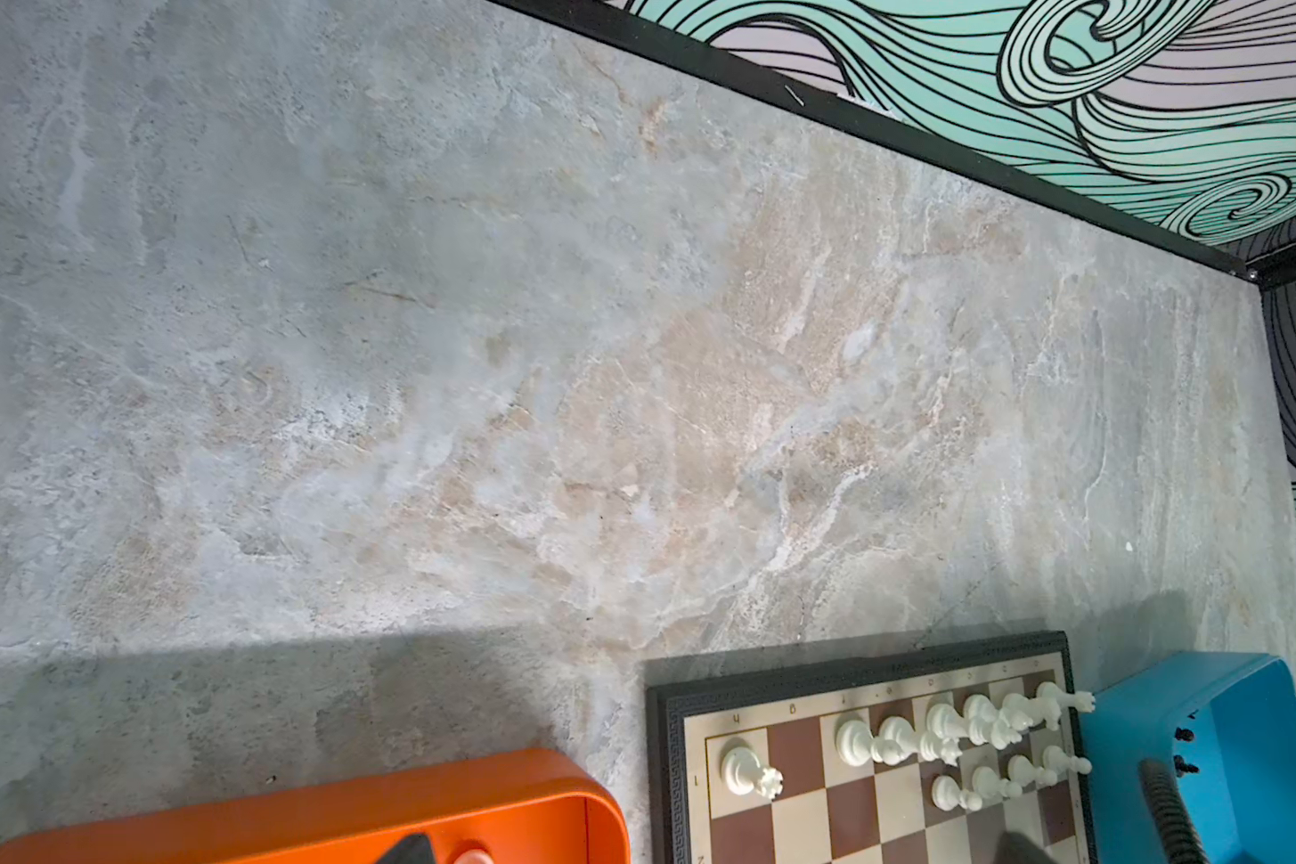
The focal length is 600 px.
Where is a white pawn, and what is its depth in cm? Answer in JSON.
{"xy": [745, 777], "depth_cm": 25.6}
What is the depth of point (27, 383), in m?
0.19
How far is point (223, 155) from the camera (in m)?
0.22
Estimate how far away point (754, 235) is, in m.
0.33
